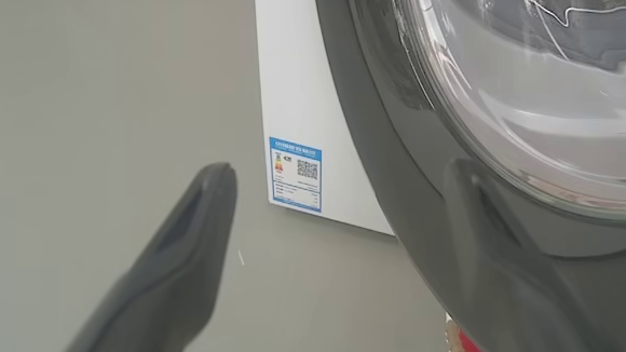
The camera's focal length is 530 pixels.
Which object lies further away from the lens, the point at x=3, y=34 or the point at x=7, y=310?
the point at x=3, y=34

When you look at this picture and think about how far things are from the camera, which would you say is nearer, the point at x=241, y=111 or the point at x=239, y=257?
the point at x=239, y=257

What's the z-distance of the point at x=268, y=303 from the camera?
~61.5cm

How far away from the viewer does the point at x=342, y=220 sit?
~67.4cm

